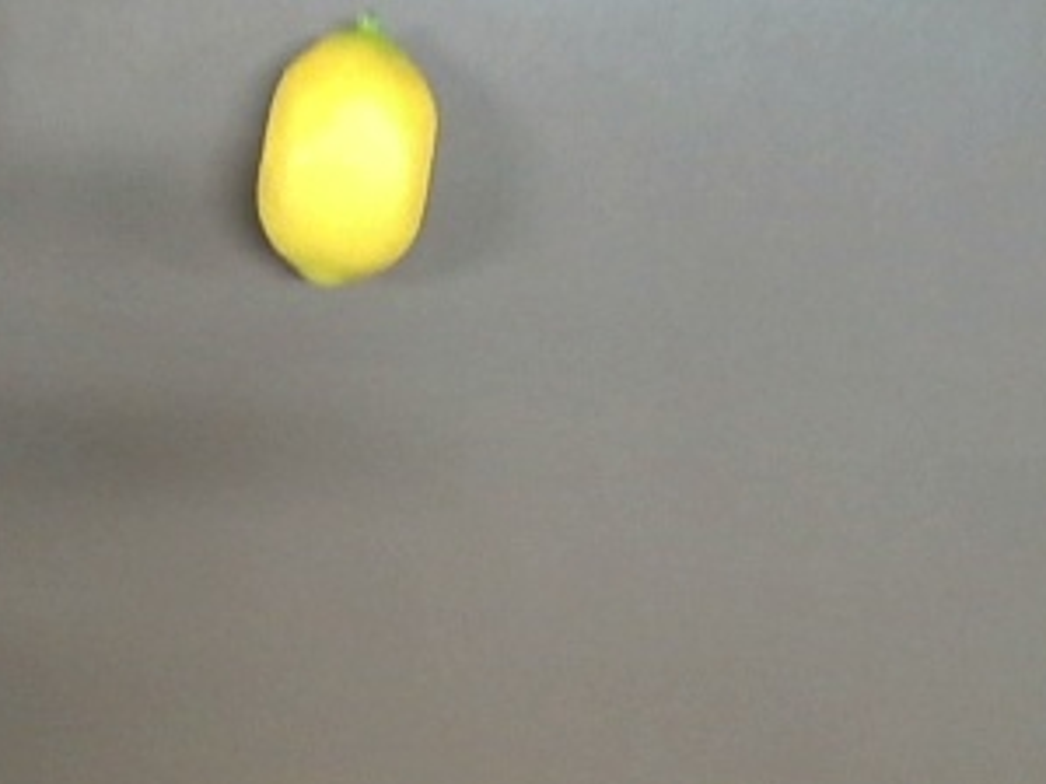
Measured end to end, the lemon is approximately 0.092 m.
The lemon is approximately 0.057 m in width.
The estimated depth of the lemon from the camera is 0.444 m.
